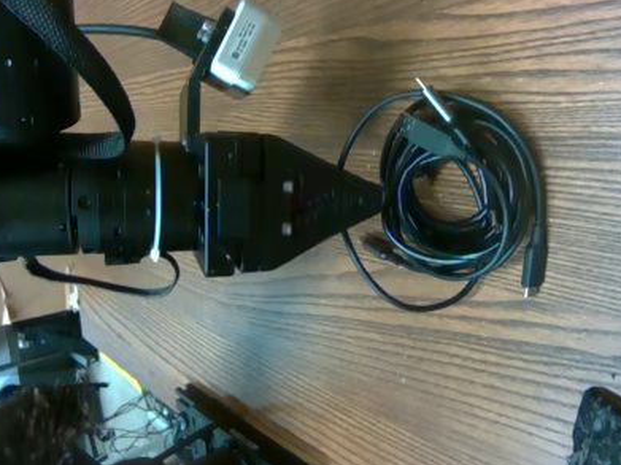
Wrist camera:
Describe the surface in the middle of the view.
It is a brown surface with a visible wood grain.
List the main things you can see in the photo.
A black robot gripper, a small silver camera-like device, a bundle of dark cables and a wooden tabletop are in view.
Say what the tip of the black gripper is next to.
A coiled bundle of cables
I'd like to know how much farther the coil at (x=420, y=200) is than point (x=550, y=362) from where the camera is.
~1.9in.
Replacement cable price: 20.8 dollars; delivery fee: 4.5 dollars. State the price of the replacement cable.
The replacement cable costs 20.8 dollars.
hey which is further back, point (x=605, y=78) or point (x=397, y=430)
Point (x=397, y=430).
